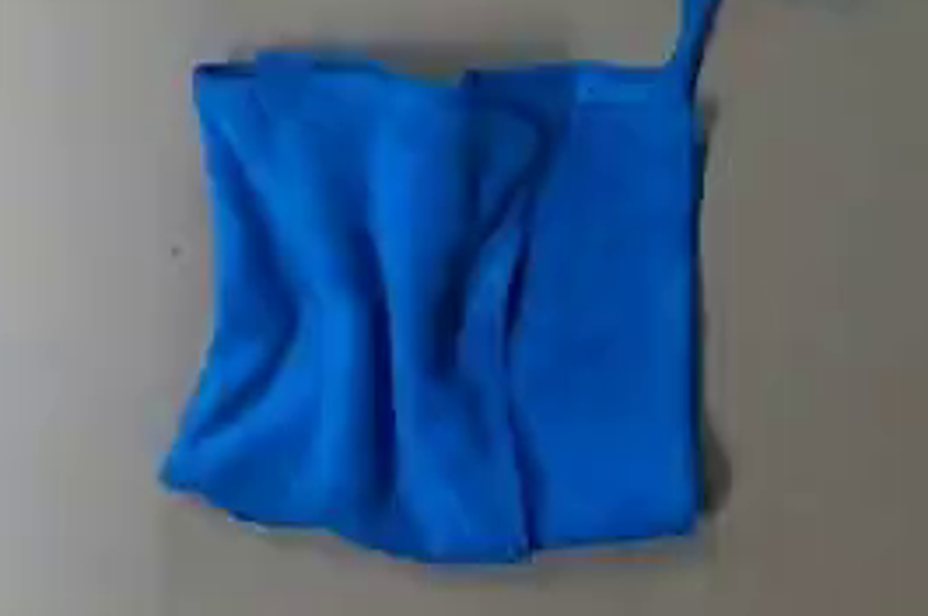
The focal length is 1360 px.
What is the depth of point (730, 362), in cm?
41.4
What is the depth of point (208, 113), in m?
0.387
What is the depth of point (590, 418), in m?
0.411
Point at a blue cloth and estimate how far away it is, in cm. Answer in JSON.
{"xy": [456, 337], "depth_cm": 40.3}
